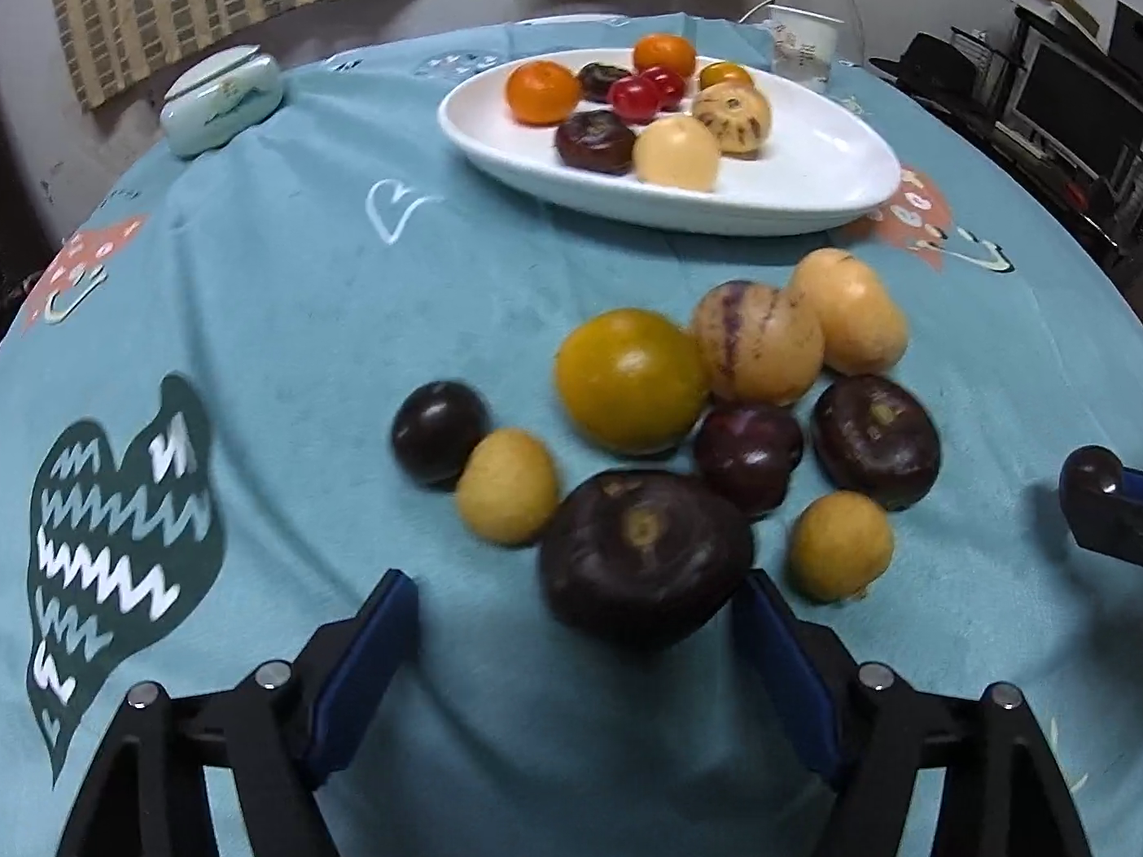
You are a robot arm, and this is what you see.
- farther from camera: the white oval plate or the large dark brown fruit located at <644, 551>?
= white oval plate
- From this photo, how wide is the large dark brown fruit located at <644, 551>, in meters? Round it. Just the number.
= 0.04
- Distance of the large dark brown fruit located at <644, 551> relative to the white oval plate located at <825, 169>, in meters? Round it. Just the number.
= 0.26
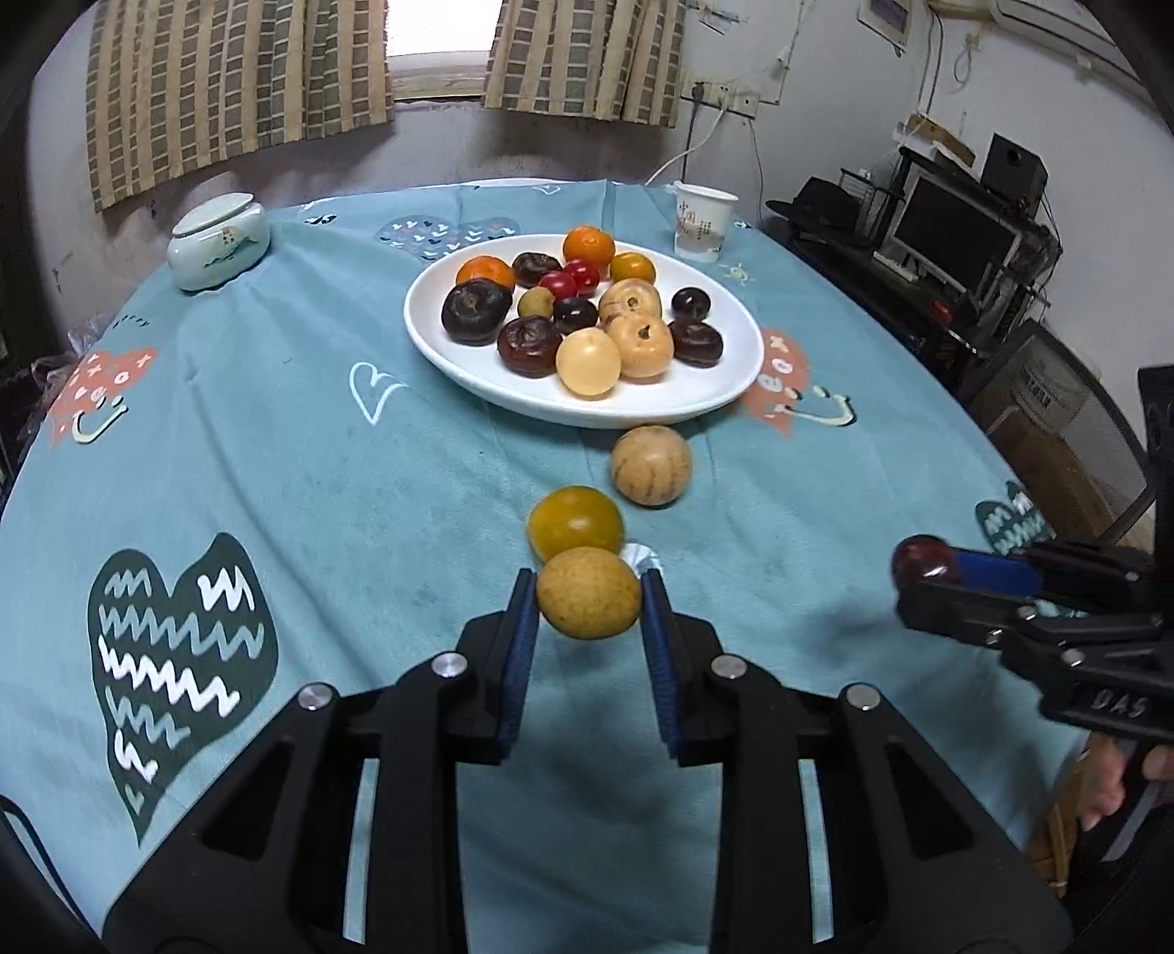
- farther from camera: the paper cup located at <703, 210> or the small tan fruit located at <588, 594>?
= paper cup
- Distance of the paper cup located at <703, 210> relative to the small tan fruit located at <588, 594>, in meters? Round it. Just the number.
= 0.45
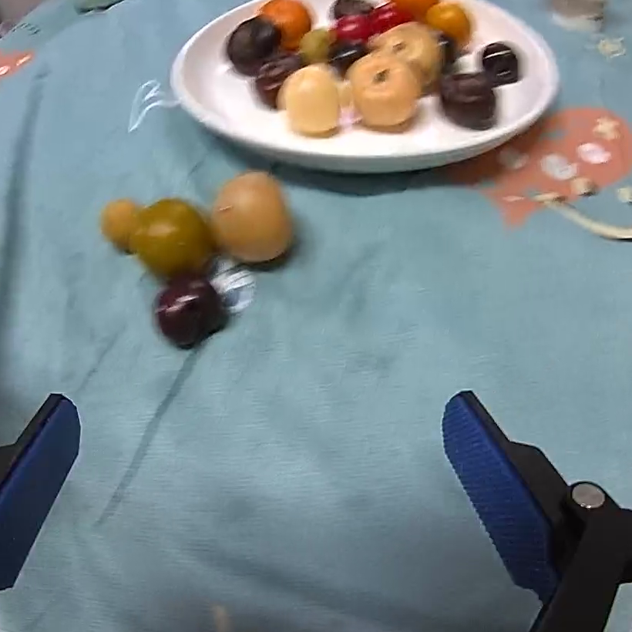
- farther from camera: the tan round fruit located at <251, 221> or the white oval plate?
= white oval plate
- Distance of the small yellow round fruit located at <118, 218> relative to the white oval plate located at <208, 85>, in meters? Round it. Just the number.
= 0.13
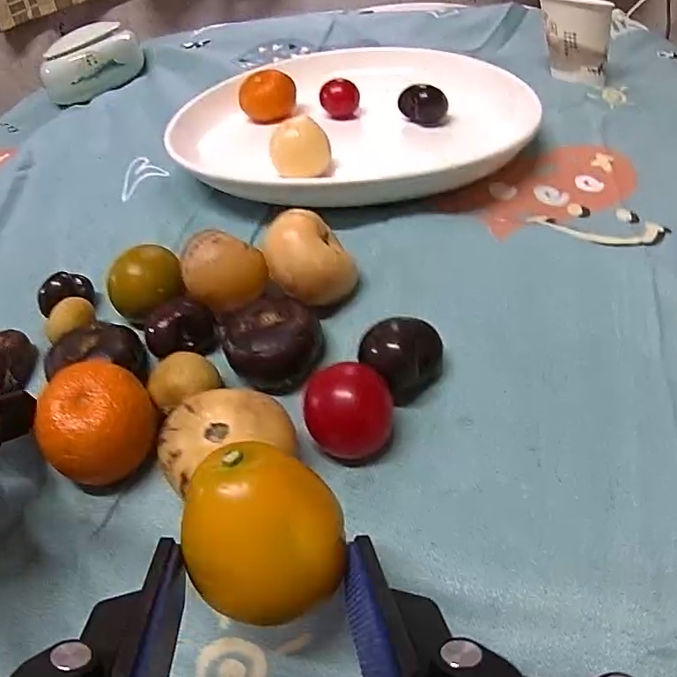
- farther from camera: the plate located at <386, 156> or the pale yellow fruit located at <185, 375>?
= plate
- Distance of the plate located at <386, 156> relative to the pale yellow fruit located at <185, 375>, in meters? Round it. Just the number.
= 0.21
